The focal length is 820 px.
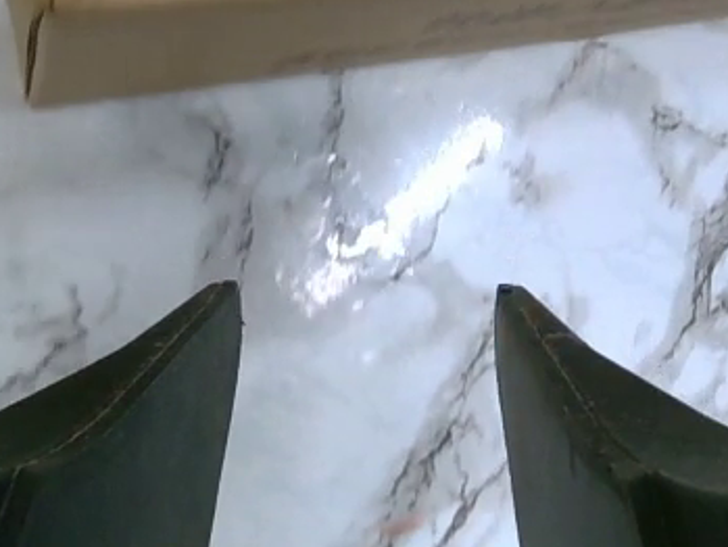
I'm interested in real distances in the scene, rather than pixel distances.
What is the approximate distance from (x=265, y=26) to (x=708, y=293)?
7.97 inches

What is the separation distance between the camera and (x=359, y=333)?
229mm

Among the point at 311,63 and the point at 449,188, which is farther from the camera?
the point at 449,188

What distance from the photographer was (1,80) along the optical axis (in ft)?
0.62

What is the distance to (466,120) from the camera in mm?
239

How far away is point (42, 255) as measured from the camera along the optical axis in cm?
19.6

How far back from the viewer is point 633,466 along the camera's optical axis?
0.07m

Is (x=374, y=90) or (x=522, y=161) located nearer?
(x=374, y=90)

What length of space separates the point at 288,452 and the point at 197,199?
0.233 ft

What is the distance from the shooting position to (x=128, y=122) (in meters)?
0.20

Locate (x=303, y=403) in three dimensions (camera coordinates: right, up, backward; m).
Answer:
(-0.016, -0.034, -0.224)

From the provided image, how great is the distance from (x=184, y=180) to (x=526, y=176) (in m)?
0.10

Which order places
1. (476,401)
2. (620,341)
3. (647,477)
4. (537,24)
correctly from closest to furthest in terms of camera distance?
1. (647,477)
2. (537,24)
3. (476,401)
4. (620,341)

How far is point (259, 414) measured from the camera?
21.9 centimetres

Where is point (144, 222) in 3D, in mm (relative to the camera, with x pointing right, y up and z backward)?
(-54, 13, -205)

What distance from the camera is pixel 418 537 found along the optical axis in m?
0.24

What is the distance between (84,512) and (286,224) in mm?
142

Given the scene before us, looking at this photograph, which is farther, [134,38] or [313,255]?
[313,255]

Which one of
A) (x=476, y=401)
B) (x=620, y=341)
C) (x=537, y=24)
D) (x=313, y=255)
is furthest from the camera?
(x=620, y=341)

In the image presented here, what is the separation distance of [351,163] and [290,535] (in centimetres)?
10.1

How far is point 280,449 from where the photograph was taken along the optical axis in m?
0.22

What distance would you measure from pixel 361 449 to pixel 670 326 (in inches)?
4.57

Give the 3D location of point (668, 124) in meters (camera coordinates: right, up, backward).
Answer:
(0.103, 0.051, -0.269)
